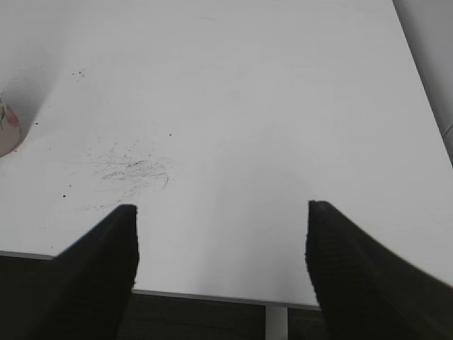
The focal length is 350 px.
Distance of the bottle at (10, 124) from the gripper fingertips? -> ~37.9 cm.
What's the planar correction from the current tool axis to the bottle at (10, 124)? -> 24.0 cm left, 5.9 cm down.
